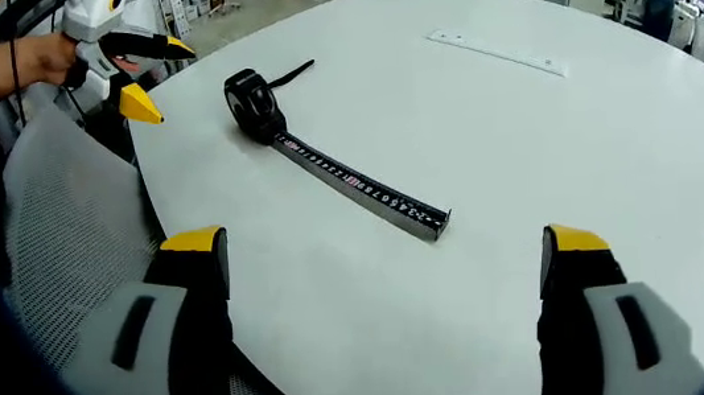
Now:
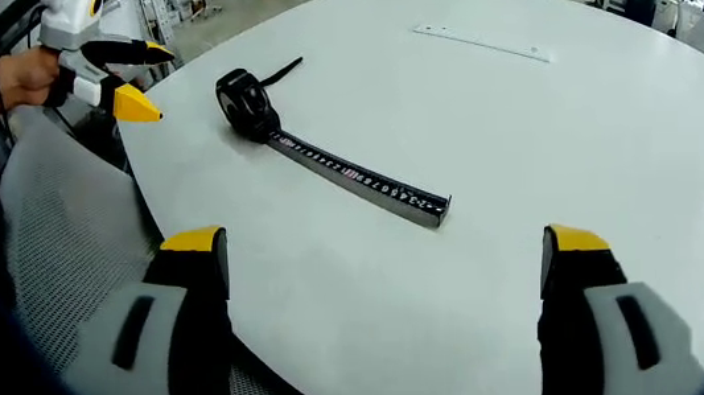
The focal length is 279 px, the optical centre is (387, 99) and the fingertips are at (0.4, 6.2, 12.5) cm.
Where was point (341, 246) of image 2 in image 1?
[337, 253]
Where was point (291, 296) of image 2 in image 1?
[289, 296]
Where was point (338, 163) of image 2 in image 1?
[341, 169]
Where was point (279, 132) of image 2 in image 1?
[284, 135]
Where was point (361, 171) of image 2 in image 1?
[362, 178]
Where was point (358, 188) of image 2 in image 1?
[359, 196]
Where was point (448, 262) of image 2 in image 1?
[447, 273]
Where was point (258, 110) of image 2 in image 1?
[264, 111]
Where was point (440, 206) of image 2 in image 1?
[438, 219]
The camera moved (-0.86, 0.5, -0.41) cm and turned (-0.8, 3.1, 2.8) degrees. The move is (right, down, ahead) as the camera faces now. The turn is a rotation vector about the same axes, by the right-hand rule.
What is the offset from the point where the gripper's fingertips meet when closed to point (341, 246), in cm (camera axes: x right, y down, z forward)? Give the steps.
In image 1: (337, 253)
Lens distortion: significant, but it mostly cancels in the depth
With the camera's turn undone = (337, 253) rotated by (0.8, -3.1, -2.8) degrees = (329, 252)
Parallax in x = 329 - 341 = -12 px
Pixels from centre = 329 - 387 = -58 px
Depth = (focal length * move right - pixels from centre * move ahead) / parallax = (279 * (-0.86) - (-58) * (-0.41)) / (-12) = (-239.94 - 23.78) / (-12) = -263.72 / (-12) = 22.0 cm
Right of the camera ≈ -4.0 cm
Down from the camera ≈ 12.9 cm
Offset = (right, down, depth) - fingertips = (-4.0, 12.9, 22.0) - (0.4, 6.2, 12.5) = (-4.4, 6.7, 9.5) cm
Would the fingertips close on that exact spot? no
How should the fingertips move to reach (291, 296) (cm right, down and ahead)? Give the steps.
In image 1: (289, 296)
Lens distortion: too large to triangulate
Depth by eye ≈ 18.1 cm
Right of the camera ≈ -8.0 cm
Down from the camera ≈ 16.5 cm
Offset = (right, down, depth) - fingertips = (-8.0, 16.5, 18.1) - (0.4, 6.2, 12.5) = (-8.4, 10.3, 5.6) cm
Would the fingertips close on that exact spot? no
